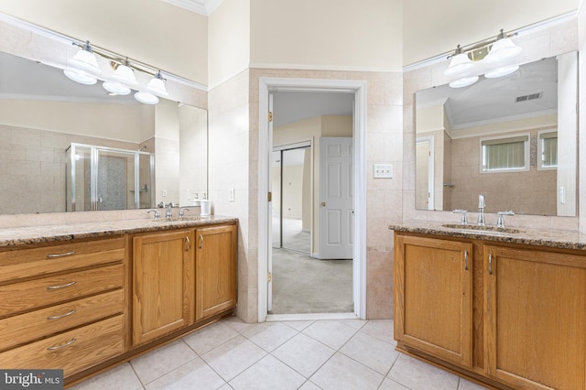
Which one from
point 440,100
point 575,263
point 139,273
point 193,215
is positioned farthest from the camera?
point 193,215

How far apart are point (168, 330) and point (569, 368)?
2221mm

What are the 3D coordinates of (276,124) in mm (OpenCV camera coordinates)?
(-319, -1394, 4758)

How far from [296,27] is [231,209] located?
1.69m

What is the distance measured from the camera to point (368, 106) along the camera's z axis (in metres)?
2.07

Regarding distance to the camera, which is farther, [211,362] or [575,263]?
[211,362]

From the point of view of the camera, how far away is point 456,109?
192 cm

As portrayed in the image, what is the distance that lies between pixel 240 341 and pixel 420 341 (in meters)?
1.25

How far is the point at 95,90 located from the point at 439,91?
275 centimetres

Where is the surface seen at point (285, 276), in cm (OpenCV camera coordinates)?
(-11, 112, 326)

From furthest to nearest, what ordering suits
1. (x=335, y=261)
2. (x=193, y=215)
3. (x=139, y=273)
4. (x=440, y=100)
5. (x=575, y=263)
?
(x=335, y=261) → (x=193, y=215) → (x=440, y=100) → (x=139, y=273) → (x=575, y=263)

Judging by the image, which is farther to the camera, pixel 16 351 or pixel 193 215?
pixel 193 215

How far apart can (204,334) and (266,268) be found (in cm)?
68

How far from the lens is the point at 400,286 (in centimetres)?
161

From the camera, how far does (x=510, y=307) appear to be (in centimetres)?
123

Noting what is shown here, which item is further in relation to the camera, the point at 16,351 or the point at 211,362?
the point at 211,362

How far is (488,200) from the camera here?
1781 mm

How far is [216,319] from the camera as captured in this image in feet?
6.72

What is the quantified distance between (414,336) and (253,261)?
1.29 meters

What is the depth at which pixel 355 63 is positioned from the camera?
2.06m

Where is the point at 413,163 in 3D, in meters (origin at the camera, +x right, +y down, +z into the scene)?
(1.04, -0.27, 2.07)

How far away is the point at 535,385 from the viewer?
1.17 m

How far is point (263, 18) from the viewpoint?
205cm
